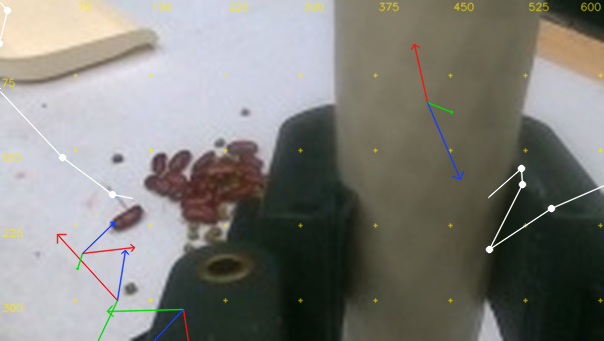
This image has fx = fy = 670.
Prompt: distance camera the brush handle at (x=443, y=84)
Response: 70 millimetres

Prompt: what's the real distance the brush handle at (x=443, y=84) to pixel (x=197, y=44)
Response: 406 millimetres

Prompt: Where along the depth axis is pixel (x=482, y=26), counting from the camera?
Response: 67 millimetres

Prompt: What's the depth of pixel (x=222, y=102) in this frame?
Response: 405 millimetres

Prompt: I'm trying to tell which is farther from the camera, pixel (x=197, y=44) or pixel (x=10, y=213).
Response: Pixel (x=197, y=44)

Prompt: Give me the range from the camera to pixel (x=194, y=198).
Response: 336 millimetres

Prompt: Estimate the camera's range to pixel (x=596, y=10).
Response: 1871 millimetres

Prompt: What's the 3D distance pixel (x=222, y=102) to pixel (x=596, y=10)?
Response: 1777 millimetres

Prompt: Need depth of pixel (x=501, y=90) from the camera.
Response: 72 millimetres

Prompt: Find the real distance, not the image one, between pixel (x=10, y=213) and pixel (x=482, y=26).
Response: 307 millimetres

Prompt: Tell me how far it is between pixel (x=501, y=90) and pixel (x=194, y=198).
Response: 275 millimetres

